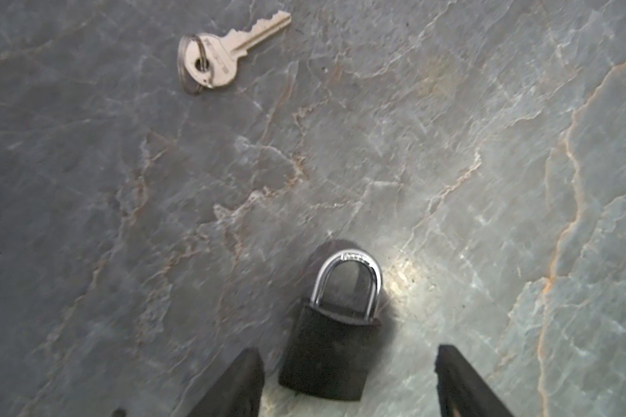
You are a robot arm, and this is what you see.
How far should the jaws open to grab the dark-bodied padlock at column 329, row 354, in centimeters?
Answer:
3.1 cm
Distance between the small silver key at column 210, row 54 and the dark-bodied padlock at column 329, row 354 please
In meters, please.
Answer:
0.111 m
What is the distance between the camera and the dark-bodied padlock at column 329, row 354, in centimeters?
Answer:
10.2 cm
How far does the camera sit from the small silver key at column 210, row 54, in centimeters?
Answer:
10.2 cm
